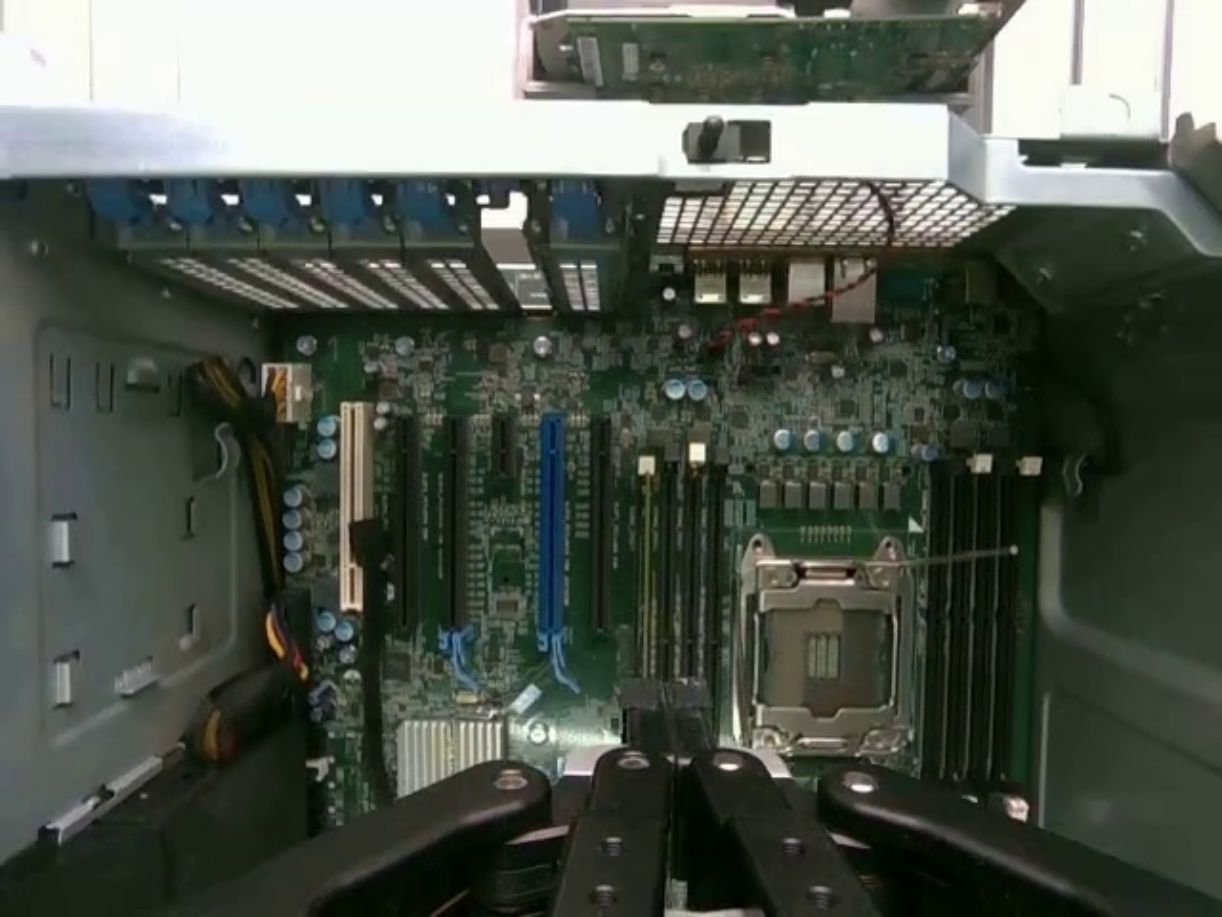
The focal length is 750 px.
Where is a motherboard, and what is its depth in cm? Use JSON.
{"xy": [739, 524], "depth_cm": 32.0}
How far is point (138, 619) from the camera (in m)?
0.24
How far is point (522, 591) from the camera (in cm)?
32.2
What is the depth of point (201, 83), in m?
0.33
